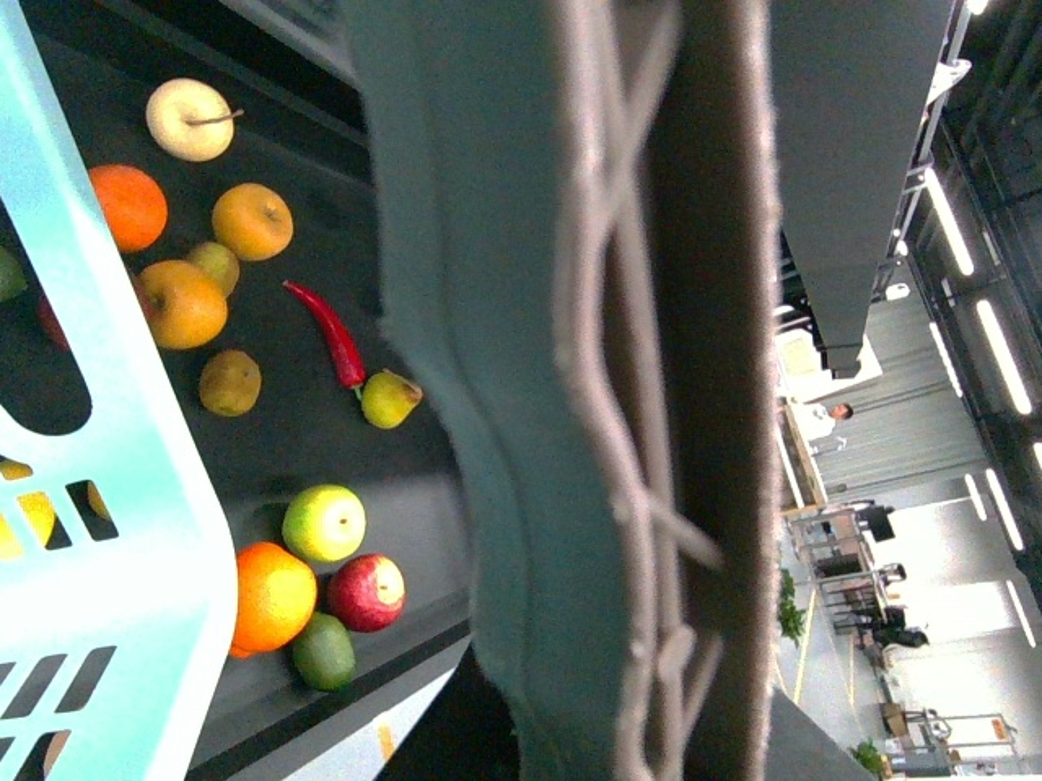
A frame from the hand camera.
the red fruit at <367, 589> / the pale blue basket at <147, 594> distance: 44.3 cm
width of the red fruit at <367, 589>: 7.7 cm
